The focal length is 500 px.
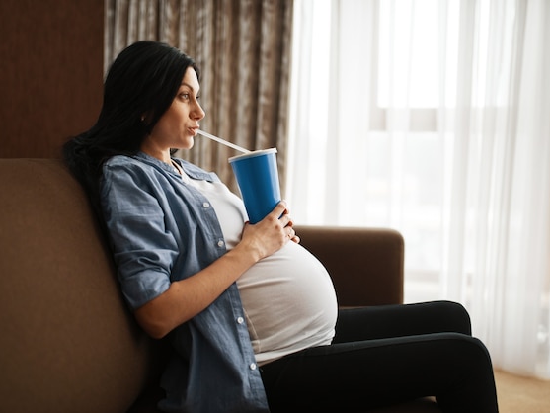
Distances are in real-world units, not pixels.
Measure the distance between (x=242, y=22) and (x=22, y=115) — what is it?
126 centimetres

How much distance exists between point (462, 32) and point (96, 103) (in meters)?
1.56

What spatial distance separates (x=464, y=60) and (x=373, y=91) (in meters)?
0.40

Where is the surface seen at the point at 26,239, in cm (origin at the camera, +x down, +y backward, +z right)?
(5, -80, -40)

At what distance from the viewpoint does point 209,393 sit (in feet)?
3.14

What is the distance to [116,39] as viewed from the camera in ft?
7.89

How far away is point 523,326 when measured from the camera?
7.06 ft

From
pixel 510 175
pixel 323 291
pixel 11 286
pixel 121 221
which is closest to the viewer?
pixel 11 286

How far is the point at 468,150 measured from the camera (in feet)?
7.11

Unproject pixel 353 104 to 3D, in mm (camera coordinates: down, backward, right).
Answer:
(-473, -2323, 361)

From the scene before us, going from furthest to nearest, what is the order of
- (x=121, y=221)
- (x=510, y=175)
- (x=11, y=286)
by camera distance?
(x=510, y=175)
(x=121, y=221)
(x=11, y=286)

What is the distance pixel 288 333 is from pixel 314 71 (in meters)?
1.60

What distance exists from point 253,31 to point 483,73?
1036 mm

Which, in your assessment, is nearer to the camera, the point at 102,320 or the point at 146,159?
the point at 102,320

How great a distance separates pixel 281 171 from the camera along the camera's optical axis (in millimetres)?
2344

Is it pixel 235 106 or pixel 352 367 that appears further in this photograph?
pixel 235 106

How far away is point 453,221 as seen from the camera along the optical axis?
221 centimetres

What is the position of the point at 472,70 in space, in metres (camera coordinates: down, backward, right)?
(-0.58, -2.14, 0.84)

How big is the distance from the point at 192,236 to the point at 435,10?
67.8 inches

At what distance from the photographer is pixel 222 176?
241 centimetres

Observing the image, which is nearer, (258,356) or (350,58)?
(258,356)

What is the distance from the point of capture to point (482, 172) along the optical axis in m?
2.15

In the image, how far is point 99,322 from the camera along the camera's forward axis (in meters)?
0.86
